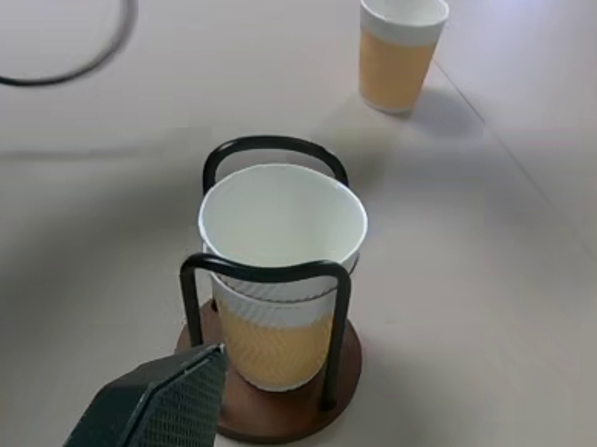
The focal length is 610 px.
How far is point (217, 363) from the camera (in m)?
0.101
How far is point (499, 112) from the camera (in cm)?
53.7
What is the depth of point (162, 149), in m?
0.443
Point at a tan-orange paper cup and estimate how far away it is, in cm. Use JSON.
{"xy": [403, 16], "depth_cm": 46.7}
